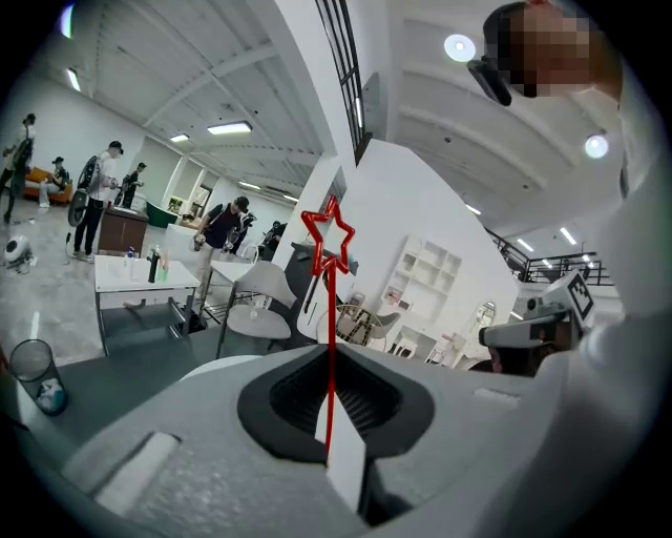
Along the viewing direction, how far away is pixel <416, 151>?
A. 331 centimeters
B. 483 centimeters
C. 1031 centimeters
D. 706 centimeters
B
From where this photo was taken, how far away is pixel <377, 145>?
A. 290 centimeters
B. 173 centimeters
A
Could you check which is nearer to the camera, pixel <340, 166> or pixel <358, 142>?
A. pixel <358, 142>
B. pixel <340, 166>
B
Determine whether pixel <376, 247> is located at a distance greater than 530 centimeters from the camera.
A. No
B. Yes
A
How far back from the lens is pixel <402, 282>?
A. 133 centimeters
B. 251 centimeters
B
